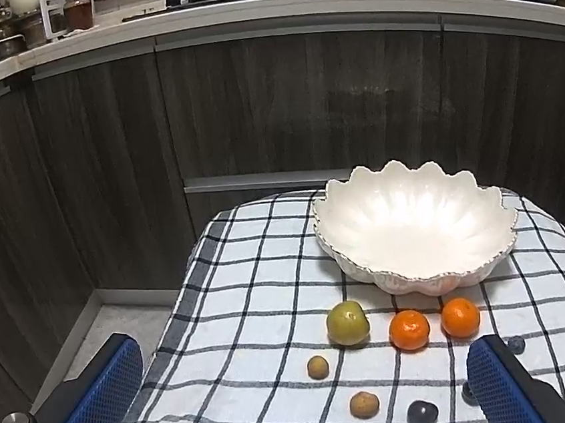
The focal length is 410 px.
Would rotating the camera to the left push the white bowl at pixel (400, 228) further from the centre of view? Yes.
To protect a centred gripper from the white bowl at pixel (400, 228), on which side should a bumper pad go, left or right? Right.
